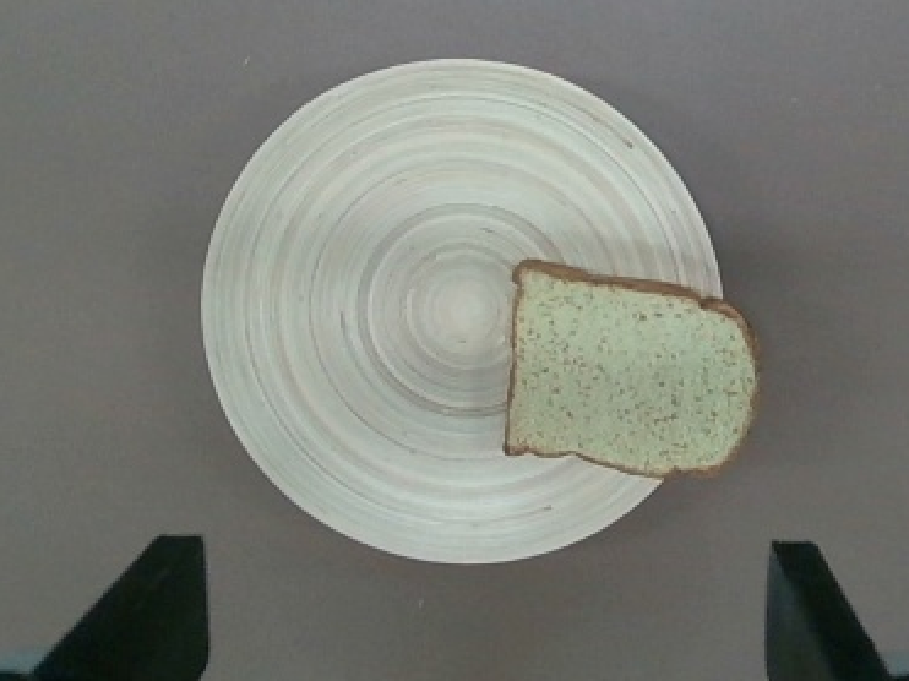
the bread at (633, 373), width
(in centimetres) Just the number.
13.8
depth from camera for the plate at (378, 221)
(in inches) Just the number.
21.9
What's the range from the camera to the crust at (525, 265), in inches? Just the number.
21.6
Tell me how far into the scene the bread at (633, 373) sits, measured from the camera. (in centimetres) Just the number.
53.1
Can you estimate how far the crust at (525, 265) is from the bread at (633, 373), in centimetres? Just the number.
8.7
